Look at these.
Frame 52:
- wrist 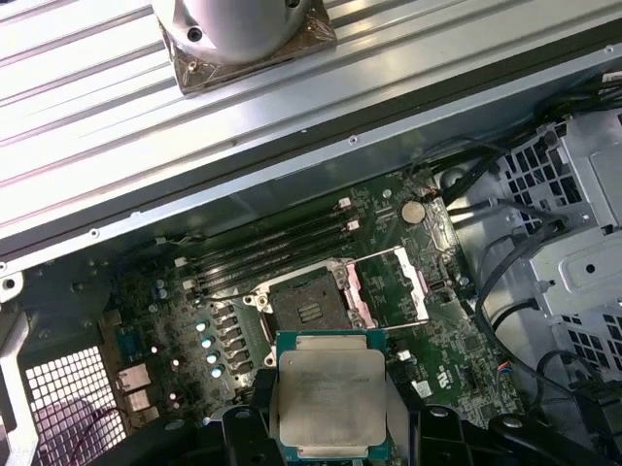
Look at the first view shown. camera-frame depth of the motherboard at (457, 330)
Roughly 33.0 cm.
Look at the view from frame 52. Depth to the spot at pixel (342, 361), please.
Estimated at 15.4 cm.
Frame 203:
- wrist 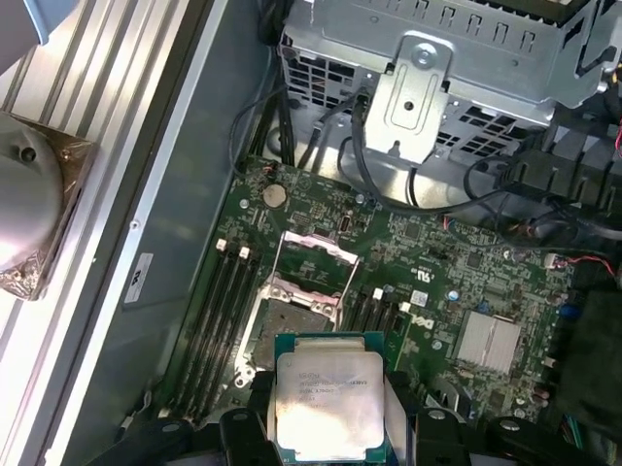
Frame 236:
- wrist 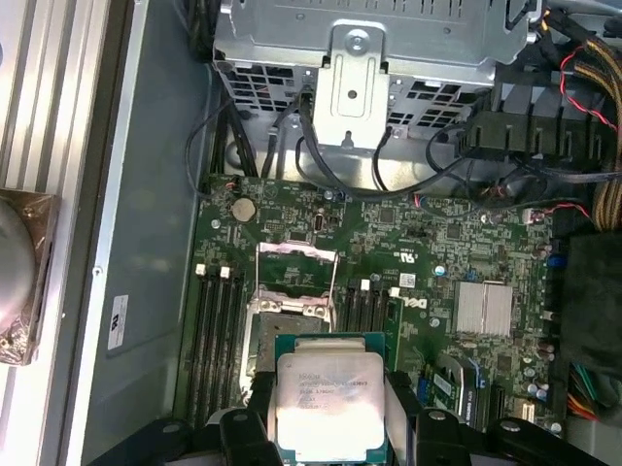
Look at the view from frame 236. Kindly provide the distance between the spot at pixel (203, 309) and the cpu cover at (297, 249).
About 9.4 cm.
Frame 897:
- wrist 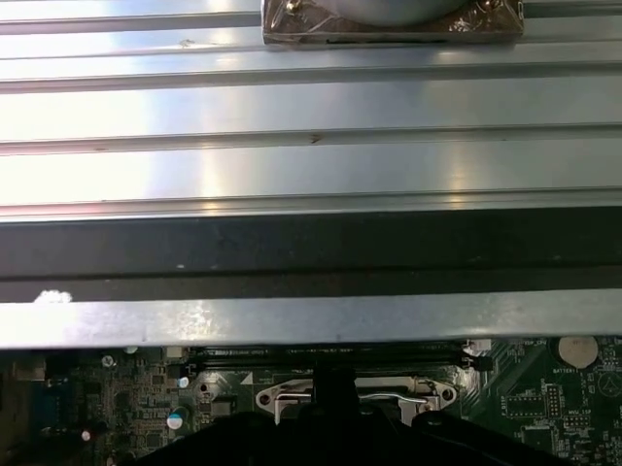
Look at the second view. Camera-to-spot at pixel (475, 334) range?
Roughly 31.6 cm.
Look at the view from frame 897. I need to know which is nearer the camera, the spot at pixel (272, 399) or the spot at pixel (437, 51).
I'd say the spot at pixel (272, 399).
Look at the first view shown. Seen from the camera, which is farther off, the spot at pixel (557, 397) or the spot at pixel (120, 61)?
That's the spot at pixel (120, 61).
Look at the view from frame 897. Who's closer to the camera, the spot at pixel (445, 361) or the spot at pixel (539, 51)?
The closer one is the spot at pixel (445, 361).
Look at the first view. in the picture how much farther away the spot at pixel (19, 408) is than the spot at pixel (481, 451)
Close to 10.0 cm.
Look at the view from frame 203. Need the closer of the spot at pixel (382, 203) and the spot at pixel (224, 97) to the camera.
The spot at pixel (224, 97) is closest.
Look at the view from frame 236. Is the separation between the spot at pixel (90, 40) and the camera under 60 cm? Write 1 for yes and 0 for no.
1
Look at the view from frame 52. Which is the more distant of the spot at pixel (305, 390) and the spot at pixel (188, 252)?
The spot at pixel (188, 252), I'd say.
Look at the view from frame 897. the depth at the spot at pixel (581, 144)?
The camera is 23.3 cm from the spot at pixel (581, 144).
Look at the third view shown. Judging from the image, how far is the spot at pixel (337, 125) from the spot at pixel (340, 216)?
9.7 cm or so.
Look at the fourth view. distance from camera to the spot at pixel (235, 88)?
24.0 cm or so.
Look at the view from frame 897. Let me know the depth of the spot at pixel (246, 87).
24.0 cm or so.
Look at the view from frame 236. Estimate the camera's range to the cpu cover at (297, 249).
Approximately 33.1 cm.
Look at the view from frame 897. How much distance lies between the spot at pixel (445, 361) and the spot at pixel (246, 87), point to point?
I'd say 19.6 cm.
